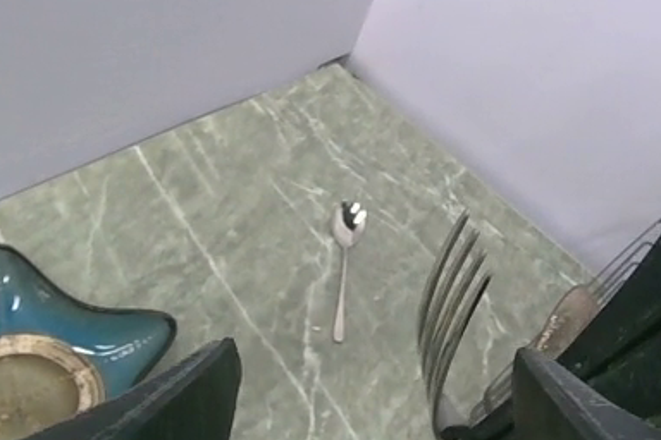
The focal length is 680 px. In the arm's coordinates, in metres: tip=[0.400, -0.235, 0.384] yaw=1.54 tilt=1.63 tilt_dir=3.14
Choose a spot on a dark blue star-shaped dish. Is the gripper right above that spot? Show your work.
Dark blue star-shaped dish: at (9, 303)
Where the gripper would land: below the image
Error right in the image ≈ -0.170 m
Error up in the image ≈ 0.224 m
Image right, in the arm's axes = (cos(yaw), sin(yaw)) = (cos(1.54), sin(1.54)) = (0.031, 1.000)
Image up, in the arm's axes = (-sin(yaw), cos(yaw)) = (-1.000, 0.031)
Move = error right · image right + error up · image up = -0.170 · (0.031, 1.000) + 0.224 · (-1.000, 0.031) = (-0.229, -0.163) m
Goal = tip + move = (0.400, -0.235) + (-0.229, -0.163) = (0.171, -0.398) m
Length of the move = √((-0.229)² + (-0.163)²) = 0.281 m
Lined up (within 0.02 m)? 0.281 ≥ 0.02, so no
